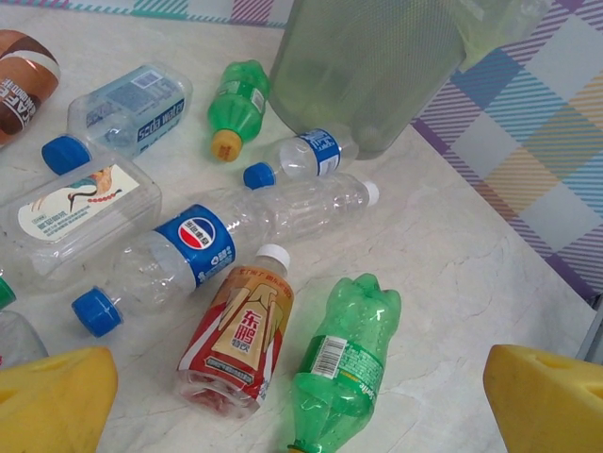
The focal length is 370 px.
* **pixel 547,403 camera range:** 0.07 metres
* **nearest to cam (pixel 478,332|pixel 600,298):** pixel 478,332
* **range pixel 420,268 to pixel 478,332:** 0.09 metres
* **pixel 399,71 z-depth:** 0.41 metres
